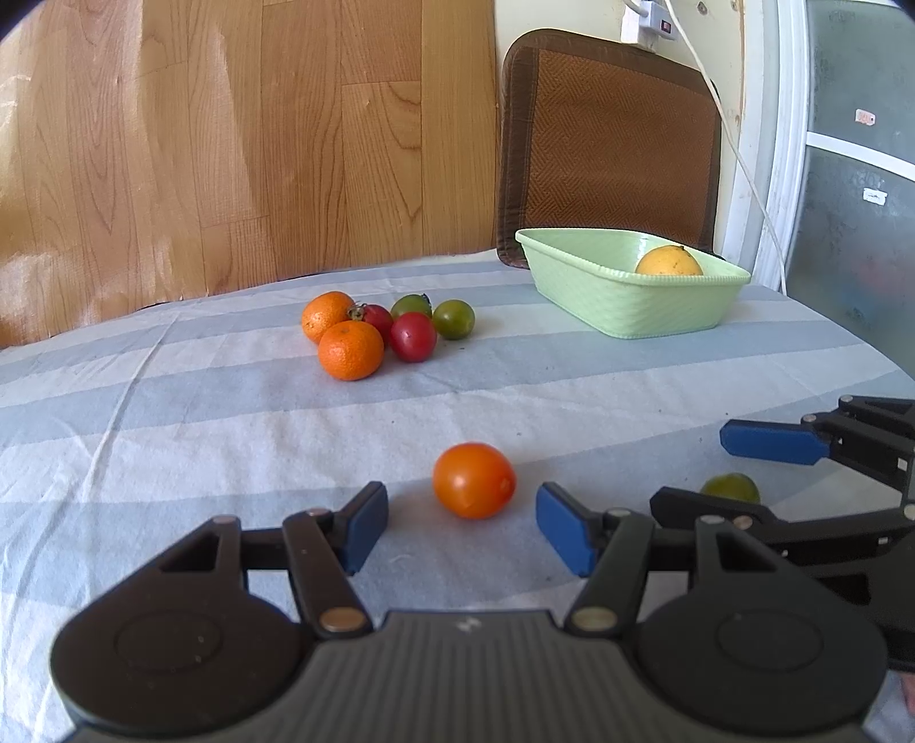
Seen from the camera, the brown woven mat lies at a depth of 46.9 cm.
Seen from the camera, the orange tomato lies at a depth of 14.8 cm.
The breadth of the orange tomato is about 3.1 cm.
